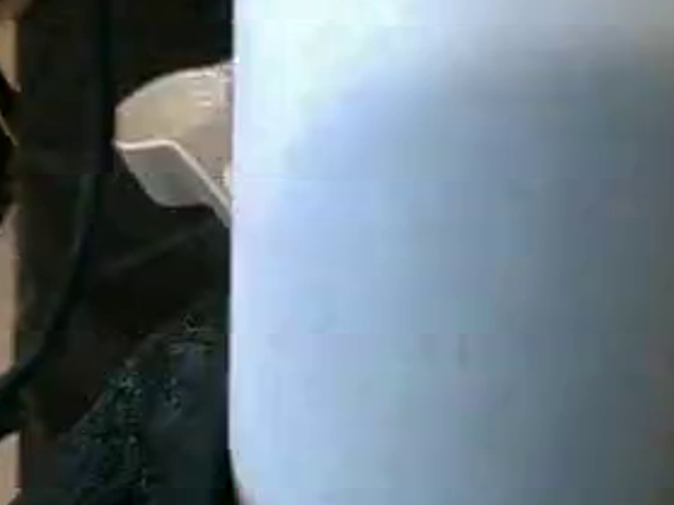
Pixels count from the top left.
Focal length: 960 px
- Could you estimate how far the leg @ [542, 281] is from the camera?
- 5.7 centimetres.
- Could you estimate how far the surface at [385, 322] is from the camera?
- 6.1 centimetres.
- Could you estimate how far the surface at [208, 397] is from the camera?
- 7.9 centimetres.
